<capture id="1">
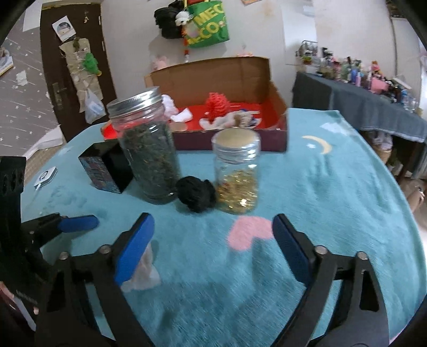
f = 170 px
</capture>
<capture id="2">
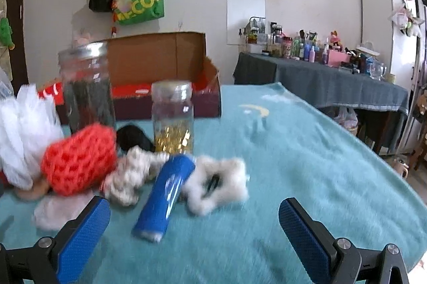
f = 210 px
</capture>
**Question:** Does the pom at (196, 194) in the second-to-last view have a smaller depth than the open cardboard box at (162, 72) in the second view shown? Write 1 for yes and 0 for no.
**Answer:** 1

